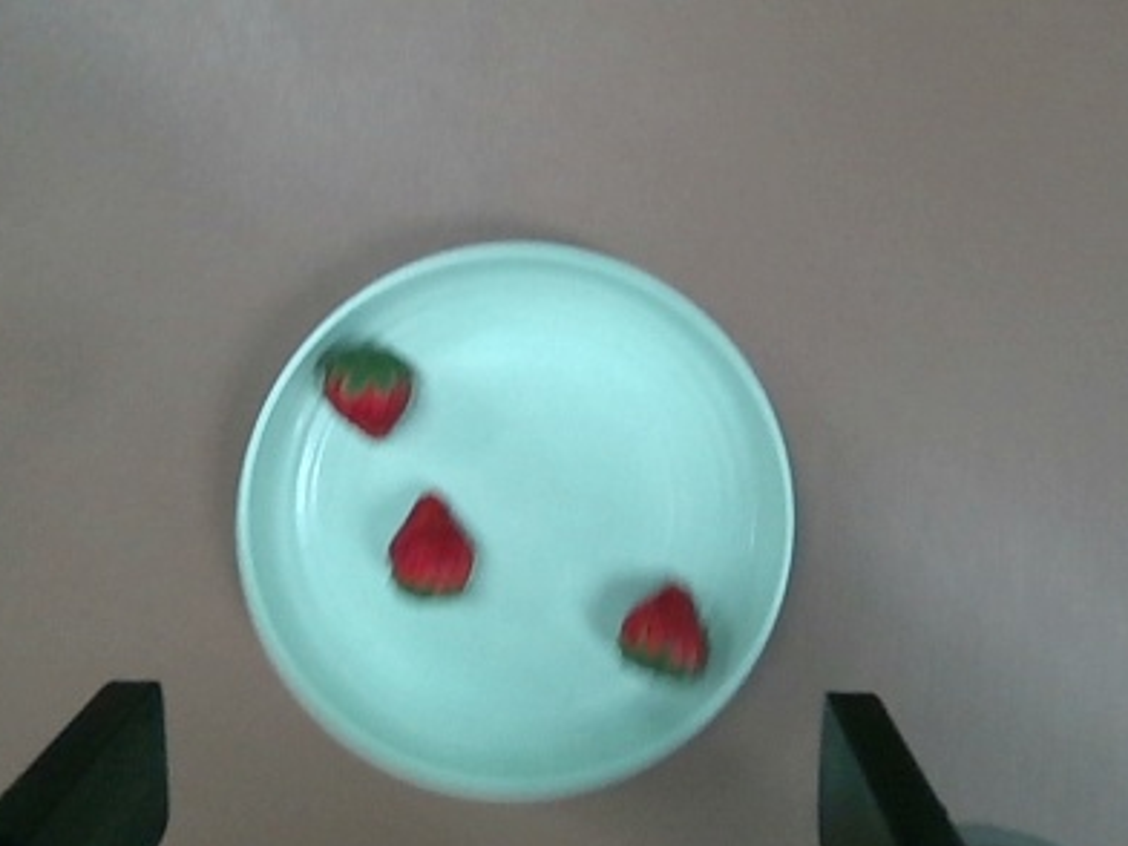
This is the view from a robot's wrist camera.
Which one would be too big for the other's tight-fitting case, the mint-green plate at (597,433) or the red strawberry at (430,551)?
The mint-green plate.
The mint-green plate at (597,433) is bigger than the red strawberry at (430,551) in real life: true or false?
True.
